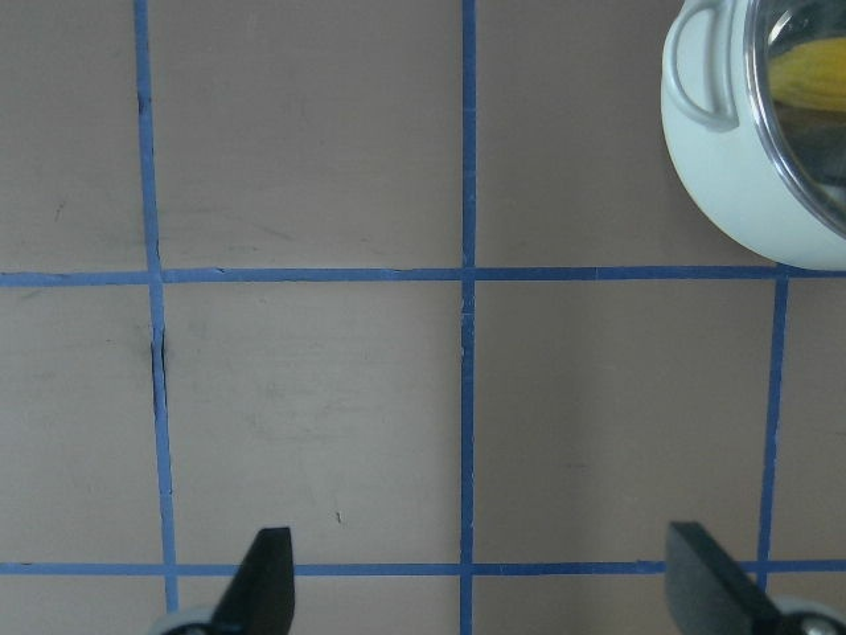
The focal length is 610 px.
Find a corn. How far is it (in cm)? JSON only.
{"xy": [809, 73], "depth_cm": 36.5}
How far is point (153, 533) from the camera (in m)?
0.49
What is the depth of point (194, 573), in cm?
49.4
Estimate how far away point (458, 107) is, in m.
0.45
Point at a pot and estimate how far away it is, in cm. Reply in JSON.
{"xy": [754, 82], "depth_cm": 31.8}
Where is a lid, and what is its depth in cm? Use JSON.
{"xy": [795, 42], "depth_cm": 39.6}
